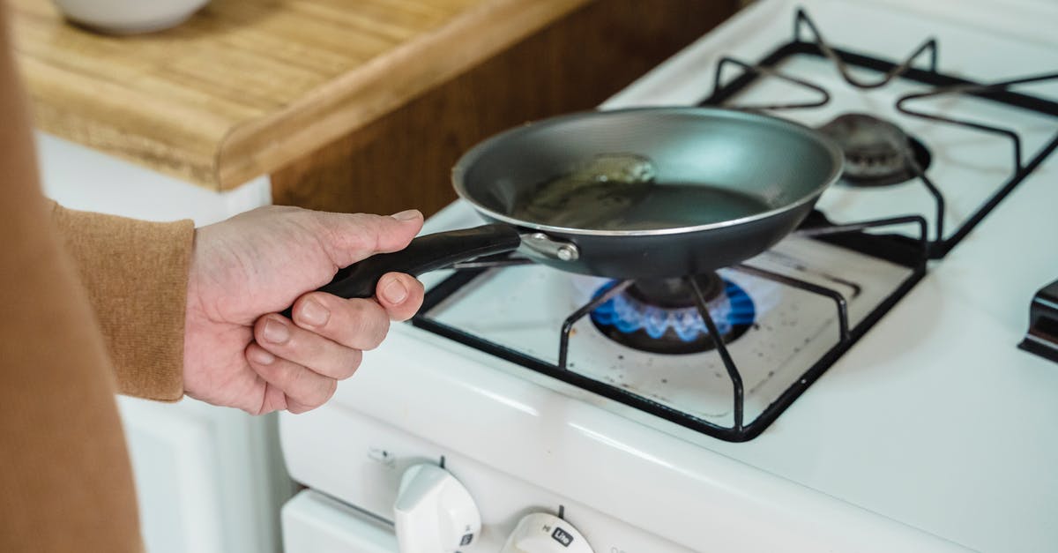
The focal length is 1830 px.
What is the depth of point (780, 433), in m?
0.85
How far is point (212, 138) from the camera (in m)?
0.99
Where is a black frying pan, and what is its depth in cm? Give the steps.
Location: (625, 193)
Endpoints: (324, 286), (841, 159)
Apparent size = sqrt((841 - 324)^2 + (286 - 159)^2) = 532 px
True size: about 28.4 cm
Distance from the camera = focal length * true size / apparent size = 1830 * 28.4 / 532 = 97.7 cm
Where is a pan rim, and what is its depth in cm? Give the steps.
Location: (667, 109)
Endpoints: (451, 179), (842, 160)
Apparent size = sqrt((842 - 451)^2 + (179 - 160)^2) = 391 px
True size: about 20.2 cm
Distance from the camera = focal length * true size / apparent size = 1830 * 20.2 / 391 = 94.5 cm
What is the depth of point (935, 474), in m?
0.83
